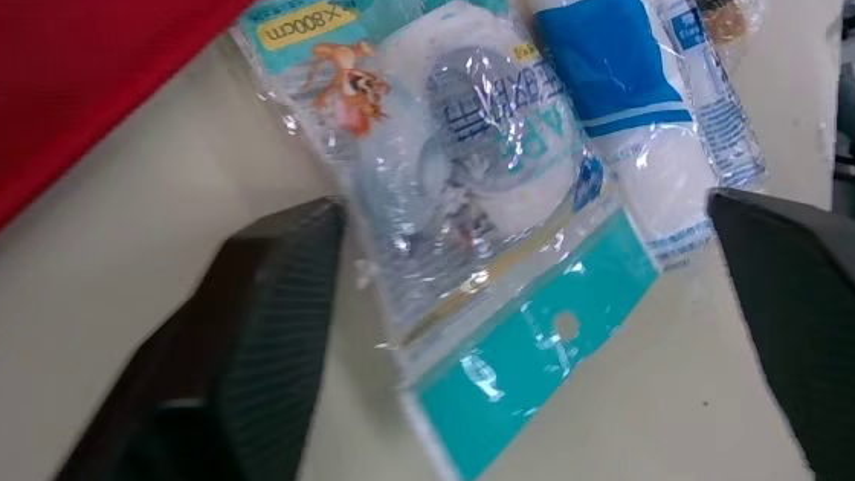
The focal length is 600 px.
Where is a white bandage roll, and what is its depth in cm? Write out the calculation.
Pixel: (507, 132)
Opposite edges: (426, 16), (557, 205)
Size in pixels = √((557 - 426)² + (205 - 16)²) = 230 px
Physical size ≈ 5.0 cm
Depth = focal length × physical size / size in pixels = 600 × 5.0 / 230 = 13.0 cm
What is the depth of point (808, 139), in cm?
34.4
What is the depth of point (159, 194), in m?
0.092
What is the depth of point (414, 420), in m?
0.104
